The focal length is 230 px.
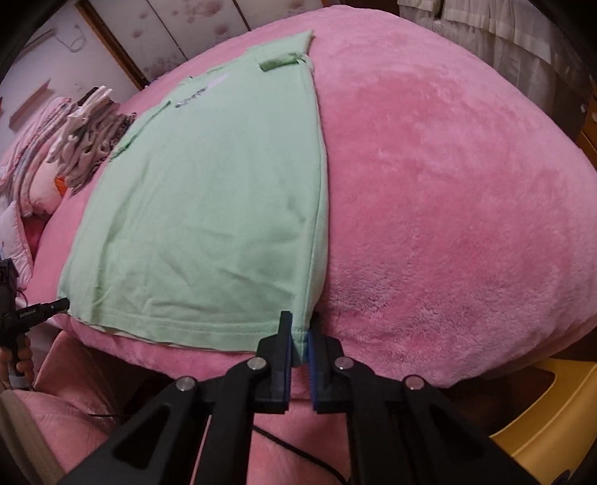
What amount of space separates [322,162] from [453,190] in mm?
78

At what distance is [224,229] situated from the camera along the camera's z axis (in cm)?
14.6

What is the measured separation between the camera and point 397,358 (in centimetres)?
9.2

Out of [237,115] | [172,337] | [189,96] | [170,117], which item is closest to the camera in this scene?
[172,337]

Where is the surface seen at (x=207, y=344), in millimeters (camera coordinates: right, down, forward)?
(-60, 66, 132)

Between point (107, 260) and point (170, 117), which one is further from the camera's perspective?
point (170, 117)

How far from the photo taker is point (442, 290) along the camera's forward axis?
3.56 inches

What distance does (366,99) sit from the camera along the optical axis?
15.6 centimetres

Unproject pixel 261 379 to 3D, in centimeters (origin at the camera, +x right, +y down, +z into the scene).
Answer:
(-1.3, 4.7, 6.9)

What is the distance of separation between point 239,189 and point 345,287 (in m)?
0.098

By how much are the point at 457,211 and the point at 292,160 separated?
0.106 metres

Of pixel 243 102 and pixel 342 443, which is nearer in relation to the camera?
pixel 342 443

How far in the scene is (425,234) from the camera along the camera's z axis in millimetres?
100

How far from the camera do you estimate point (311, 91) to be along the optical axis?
0.180m

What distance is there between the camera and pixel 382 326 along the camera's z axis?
9.9cm

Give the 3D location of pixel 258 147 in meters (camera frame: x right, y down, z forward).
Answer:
(-0.031, -0.075, 0.169)

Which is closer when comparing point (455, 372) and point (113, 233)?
point (455, 372)

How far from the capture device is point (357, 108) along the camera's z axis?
0.153 metres

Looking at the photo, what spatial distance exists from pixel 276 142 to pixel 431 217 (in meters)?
0.120

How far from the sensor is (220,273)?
137mm

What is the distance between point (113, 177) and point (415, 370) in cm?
47.1

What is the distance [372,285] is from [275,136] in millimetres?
132

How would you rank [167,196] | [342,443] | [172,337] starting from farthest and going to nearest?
[167,196] > [172,337] > [342,443]
